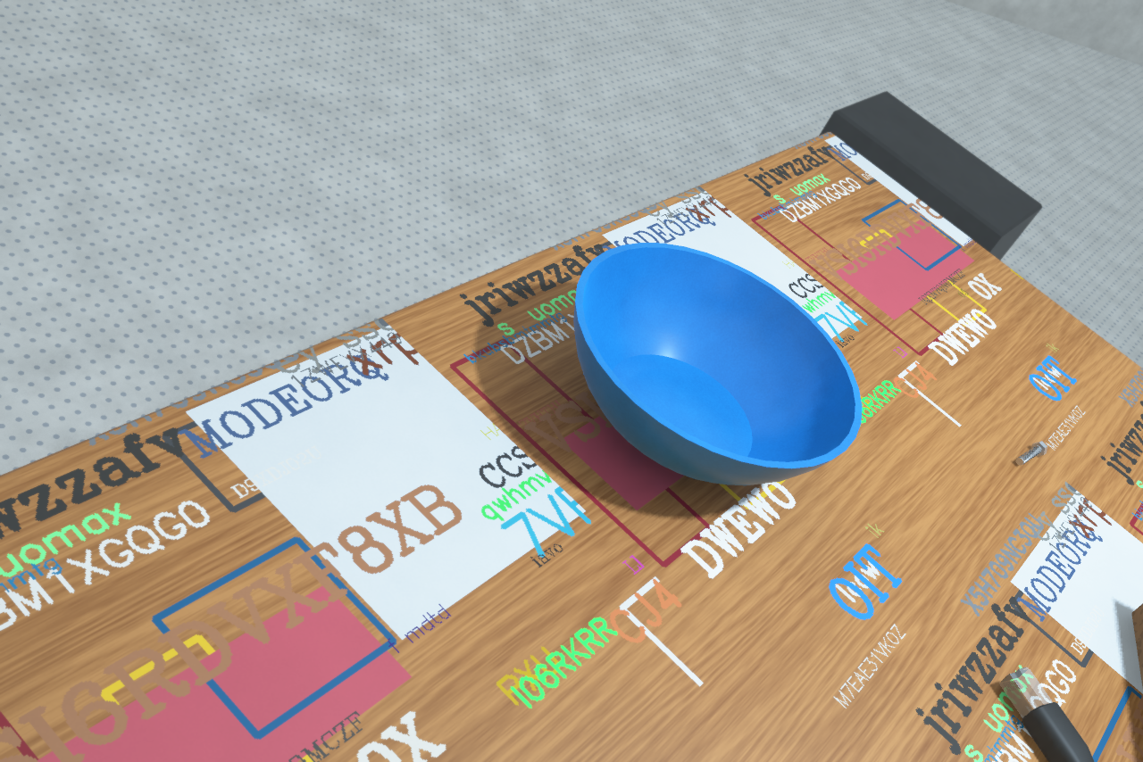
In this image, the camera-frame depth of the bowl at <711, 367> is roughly 0.510 m.
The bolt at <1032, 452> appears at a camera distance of 0.563 m.
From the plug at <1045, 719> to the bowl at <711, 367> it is 0.186 m.
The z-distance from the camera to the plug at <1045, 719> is 0.430 m.
